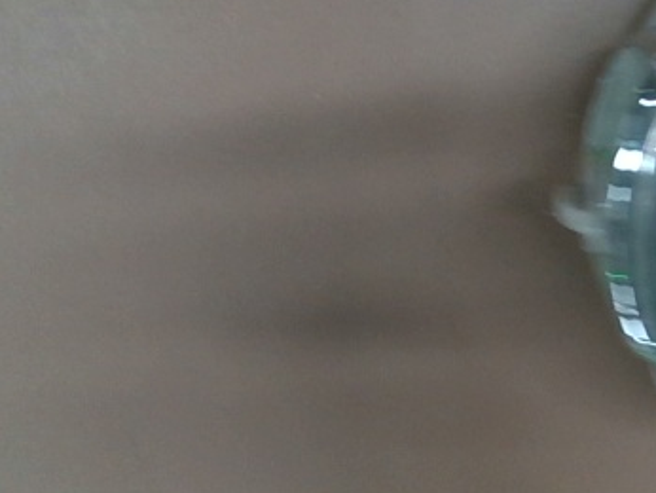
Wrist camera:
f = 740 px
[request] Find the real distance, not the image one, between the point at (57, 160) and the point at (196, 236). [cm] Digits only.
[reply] 9.0
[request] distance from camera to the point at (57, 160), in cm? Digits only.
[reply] 43.2
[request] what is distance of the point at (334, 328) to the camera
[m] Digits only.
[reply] 0.415
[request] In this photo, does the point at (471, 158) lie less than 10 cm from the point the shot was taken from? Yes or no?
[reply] No
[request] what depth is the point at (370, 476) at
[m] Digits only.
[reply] 0.441
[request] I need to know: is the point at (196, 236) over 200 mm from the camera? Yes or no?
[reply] Yes
